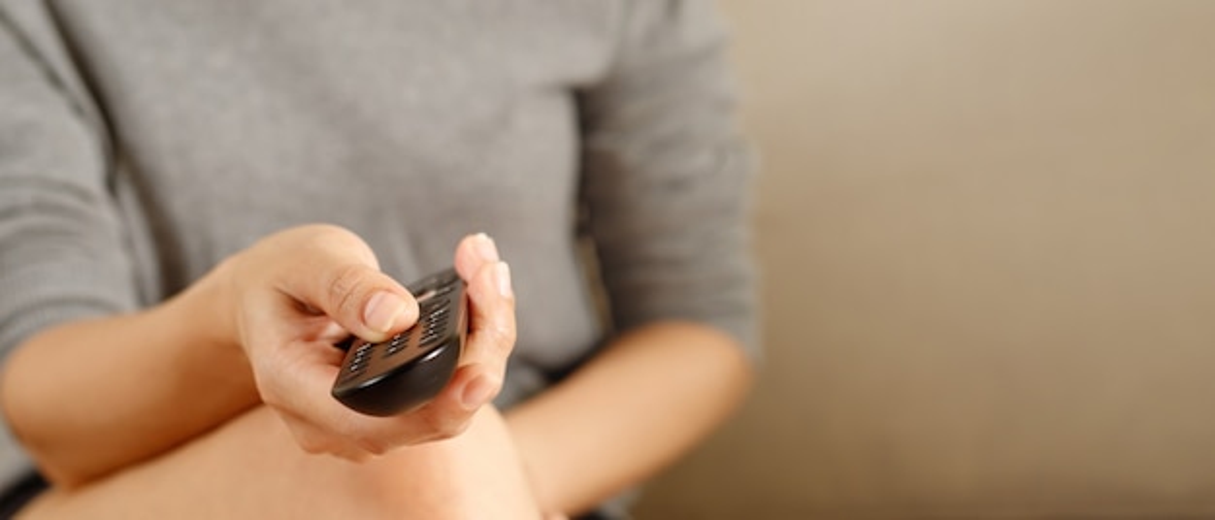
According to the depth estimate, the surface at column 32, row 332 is 96.6 cm from the camera.
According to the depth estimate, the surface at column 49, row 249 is 98.8 cm from the camera.
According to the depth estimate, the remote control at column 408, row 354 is 67.6 cm from the camera.
